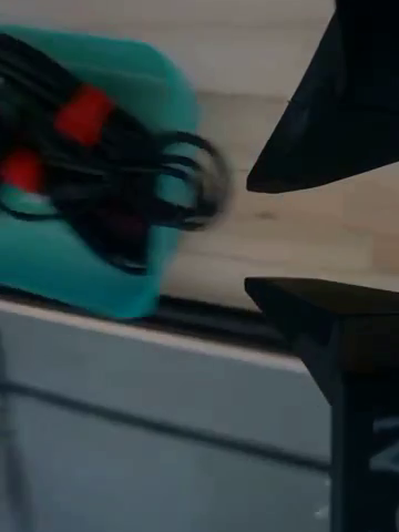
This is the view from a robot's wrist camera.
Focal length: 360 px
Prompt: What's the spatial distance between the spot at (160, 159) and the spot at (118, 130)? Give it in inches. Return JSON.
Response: {"estimate_in": 0.9}

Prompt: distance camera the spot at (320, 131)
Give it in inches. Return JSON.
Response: {"estimate_in": 2.7}

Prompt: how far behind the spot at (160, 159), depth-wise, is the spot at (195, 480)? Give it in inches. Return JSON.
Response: {"estimate_in": 45.1}

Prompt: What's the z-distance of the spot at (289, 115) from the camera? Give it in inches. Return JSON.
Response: {"estimate_in": 3.0}

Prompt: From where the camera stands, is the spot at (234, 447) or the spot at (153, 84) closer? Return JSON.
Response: {"estimate": "spot at (153, 84)"}

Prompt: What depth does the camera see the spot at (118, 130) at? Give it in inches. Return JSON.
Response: {"estimate_in": 6.3}

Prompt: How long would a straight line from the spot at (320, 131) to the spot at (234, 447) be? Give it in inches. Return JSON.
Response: {"estimate_in": 51.7}

